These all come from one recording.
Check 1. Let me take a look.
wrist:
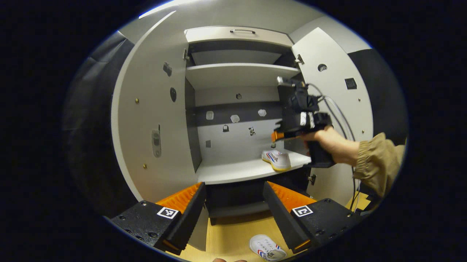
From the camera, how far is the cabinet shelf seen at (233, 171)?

about 43.4 centimetres

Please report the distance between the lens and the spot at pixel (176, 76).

about 24.7 centimetres

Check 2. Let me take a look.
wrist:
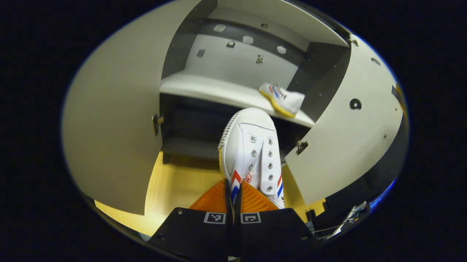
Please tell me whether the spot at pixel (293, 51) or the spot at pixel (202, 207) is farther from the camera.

the spot at pixel (293, 51)

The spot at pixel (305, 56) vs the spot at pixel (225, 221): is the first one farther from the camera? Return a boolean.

true

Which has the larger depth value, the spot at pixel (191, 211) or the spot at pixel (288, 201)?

the spot at pixel (288, 201)

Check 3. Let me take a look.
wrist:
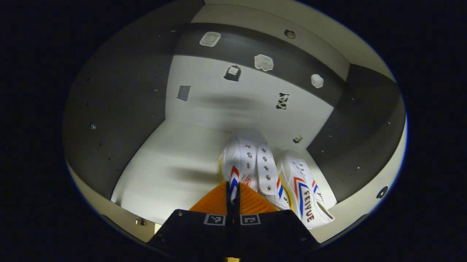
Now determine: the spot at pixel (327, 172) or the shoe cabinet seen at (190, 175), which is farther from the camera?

the spot at pixel (327, 172)

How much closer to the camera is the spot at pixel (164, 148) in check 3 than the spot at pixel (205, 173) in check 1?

21.1 centimetres

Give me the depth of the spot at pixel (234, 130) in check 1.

about 59.8 centimetres

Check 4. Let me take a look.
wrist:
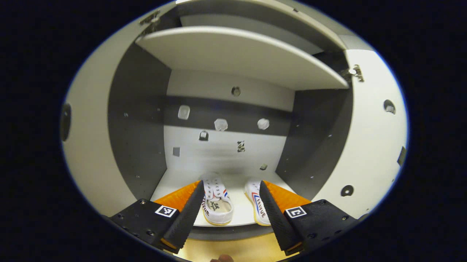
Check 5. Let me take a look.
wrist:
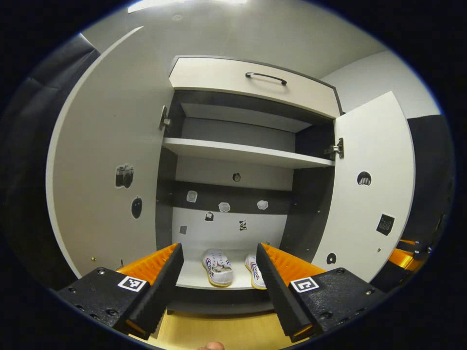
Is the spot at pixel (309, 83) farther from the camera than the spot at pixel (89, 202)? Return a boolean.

true

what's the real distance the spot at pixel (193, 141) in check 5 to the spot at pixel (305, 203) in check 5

about 44.9 centimetres

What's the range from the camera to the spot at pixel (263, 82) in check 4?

about 37.5 centimetres

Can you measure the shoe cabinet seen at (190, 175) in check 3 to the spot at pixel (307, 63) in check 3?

about 37.1 centimetres

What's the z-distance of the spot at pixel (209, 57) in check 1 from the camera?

about 45.6 centimetres

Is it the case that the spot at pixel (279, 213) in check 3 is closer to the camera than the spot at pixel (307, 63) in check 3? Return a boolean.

true

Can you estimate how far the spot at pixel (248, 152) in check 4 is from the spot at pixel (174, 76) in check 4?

about 42.0 centimetres

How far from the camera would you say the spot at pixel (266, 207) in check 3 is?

about 7.9 centimetres

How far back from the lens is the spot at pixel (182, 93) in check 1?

about 30.5 centimetres

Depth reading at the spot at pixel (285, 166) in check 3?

about 21.4 centimetres

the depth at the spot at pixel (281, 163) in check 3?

about 22.5 centimetres

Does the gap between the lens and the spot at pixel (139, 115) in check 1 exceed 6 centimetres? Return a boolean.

true

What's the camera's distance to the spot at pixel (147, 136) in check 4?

about 24.3 centimetres

